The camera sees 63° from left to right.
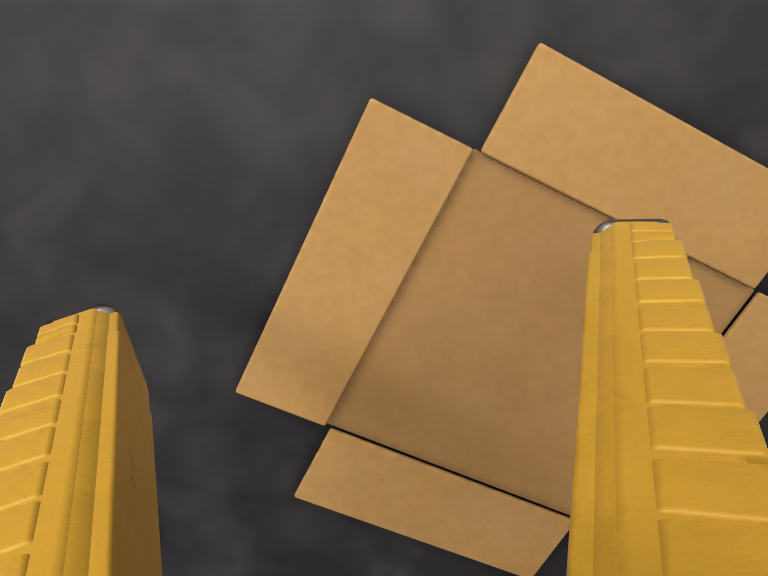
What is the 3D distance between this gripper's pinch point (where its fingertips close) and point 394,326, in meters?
0.141

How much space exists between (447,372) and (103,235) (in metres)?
0.178

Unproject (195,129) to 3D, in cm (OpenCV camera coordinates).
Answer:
(-8.2, -6.9, 27.1)

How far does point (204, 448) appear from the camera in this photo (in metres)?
0.336

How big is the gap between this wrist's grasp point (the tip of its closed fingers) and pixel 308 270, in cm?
12.7

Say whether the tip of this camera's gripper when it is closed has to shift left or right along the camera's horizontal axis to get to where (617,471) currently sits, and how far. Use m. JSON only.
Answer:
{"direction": "right", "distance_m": 0.035}

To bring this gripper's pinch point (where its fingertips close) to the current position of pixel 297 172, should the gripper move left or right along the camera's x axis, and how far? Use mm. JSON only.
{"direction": "left", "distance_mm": 32}

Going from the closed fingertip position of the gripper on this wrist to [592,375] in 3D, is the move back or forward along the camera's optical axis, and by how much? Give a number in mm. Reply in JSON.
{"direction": "back", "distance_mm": 69}

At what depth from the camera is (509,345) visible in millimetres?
314

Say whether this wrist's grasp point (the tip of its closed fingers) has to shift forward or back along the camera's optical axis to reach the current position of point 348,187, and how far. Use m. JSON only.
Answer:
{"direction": "forward", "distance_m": 0.109}

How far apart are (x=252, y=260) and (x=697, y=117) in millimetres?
211

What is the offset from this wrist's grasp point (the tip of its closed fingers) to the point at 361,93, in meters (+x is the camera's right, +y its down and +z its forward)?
(-0.003, -0.089, 0.099)

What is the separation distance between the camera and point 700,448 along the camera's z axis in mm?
77

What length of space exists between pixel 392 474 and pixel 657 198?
0.194 m

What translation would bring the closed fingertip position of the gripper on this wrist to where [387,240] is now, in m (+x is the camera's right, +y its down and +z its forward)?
(0.008, -0.028, 0.119)

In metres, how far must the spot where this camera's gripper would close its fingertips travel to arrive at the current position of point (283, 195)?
0.131

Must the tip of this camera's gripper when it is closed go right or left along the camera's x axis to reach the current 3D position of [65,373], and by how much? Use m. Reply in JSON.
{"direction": "left", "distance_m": 0.059}

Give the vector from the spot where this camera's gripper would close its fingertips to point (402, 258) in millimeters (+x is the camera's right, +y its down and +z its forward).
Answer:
(15, -20, 123)

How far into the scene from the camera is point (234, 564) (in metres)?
0.370

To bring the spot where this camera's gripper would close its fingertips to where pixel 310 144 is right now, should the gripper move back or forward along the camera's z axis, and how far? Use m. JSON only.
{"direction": "forward", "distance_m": 0.106}
